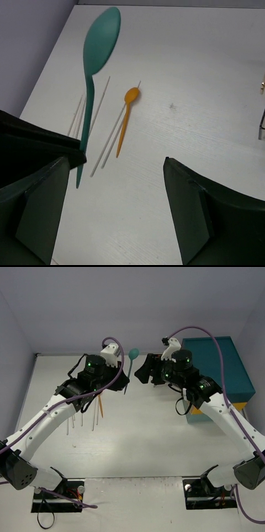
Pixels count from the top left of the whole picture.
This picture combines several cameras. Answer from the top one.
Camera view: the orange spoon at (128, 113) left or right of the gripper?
Right
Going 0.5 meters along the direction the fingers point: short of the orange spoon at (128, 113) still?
No
